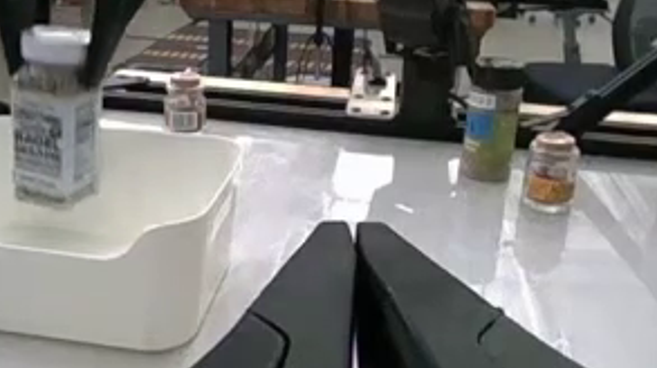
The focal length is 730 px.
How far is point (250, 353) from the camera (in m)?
0.065
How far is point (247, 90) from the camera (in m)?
0.833
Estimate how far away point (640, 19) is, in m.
2.200
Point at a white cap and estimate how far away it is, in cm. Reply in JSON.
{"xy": [54, 46], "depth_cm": 41.2}
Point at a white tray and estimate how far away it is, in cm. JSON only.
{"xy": [95, 272], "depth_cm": 36.6}
